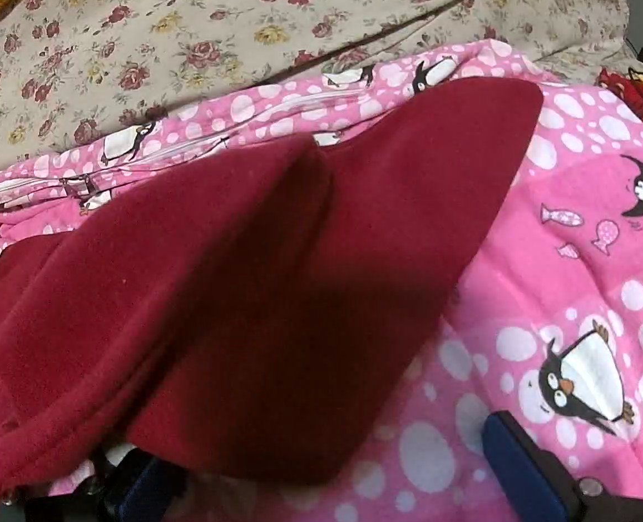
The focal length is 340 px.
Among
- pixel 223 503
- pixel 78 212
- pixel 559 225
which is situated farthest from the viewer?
pixel 78 212

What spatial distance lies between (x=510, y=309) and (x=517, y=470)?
75mm

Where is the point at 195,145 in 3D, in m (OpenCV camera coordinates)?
(-0.093, -0.088, 0.231)

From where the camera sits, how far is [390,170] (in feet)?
0.508

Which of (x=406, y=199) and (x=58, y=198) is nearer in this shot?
(x=406, y=199)

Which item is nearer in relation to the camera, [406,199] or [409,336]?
[409,336]

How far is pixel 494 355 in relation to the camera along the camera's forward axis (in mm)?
112

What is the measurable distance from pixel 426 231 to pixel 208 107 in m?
0.192

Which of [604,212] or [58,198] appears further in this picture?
[58,198]

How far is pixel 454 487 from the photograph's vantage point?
3.00 inches

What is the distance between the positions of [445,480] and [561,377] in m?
0.066

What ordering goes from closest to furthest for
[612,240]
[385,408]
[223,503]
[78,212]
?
1. [223,503]
2. [385,408]
3. [612,240]
4. [78,212]

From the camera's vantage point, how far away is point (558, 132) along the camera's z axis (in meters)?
0.155

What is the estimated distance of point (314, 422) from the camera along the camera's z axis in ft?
0.278

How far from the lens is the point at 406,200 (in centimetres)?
14.5

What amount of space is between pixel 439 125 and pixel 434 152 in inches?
0.96

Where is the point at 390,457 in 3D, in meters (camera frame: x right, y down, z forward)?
(0.020, 0.056, 0.084)

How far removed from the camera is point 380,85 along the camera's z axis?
233 millimetres

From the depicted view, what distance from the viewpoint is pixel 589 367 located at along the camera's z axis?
0.335ft

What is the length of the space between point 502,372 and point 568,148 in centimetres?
13.5

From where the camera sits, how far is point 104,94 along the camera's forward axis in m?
0.229

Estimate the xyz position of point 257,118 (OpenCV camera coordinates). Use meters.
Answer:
(-0.047, -0.106, 0.234)

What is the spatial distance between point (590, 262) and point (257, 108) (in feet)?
0.764
